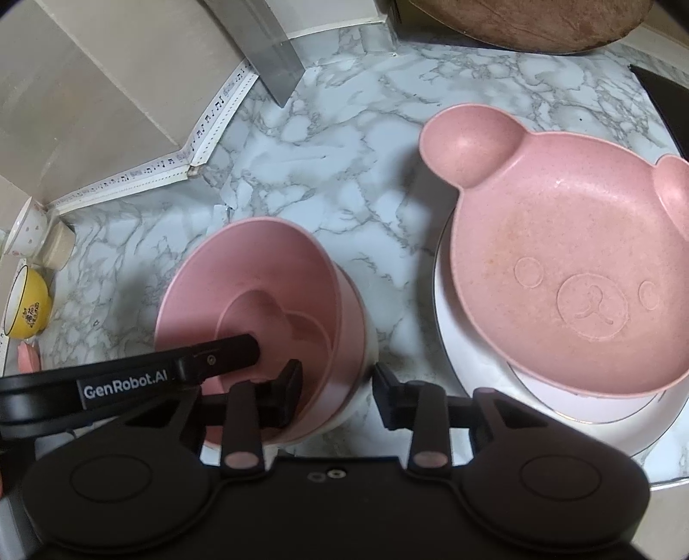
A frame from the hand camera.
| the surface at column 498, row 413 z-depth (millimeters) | 73 |
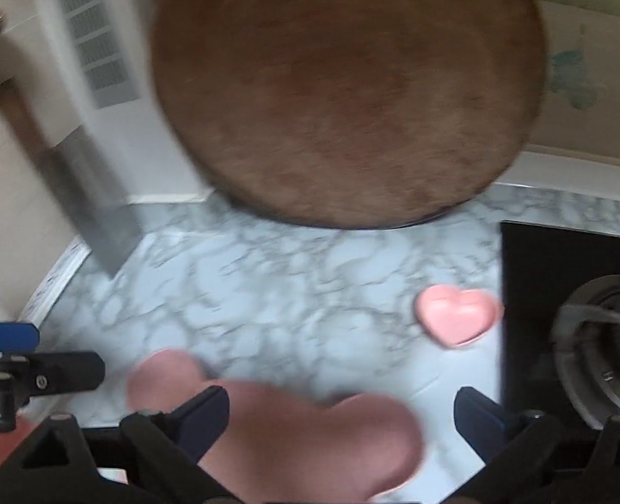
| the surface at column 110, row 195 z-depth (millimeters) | 502 |
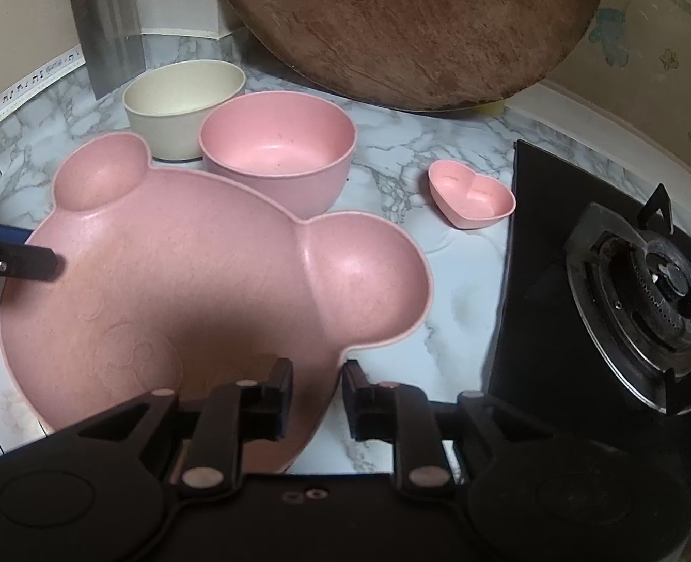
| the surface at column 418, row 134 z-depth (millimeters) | 370 |
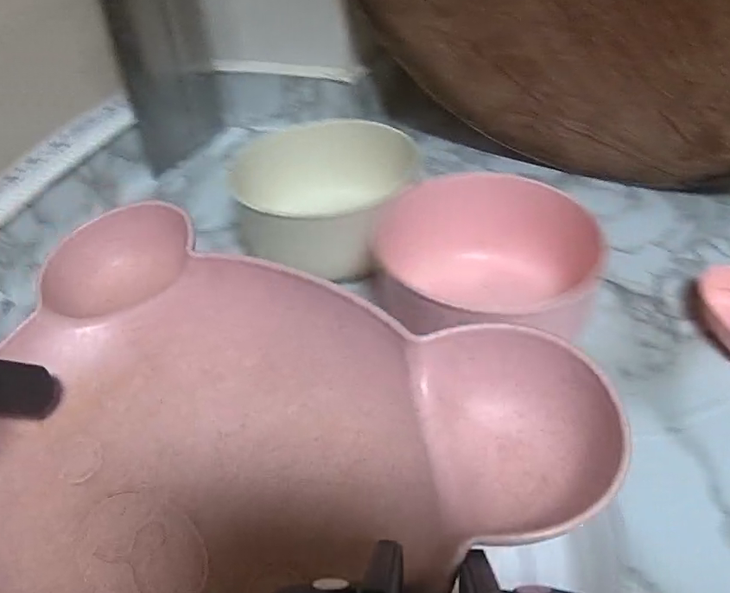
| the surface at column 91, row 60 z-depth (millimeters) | 428 |
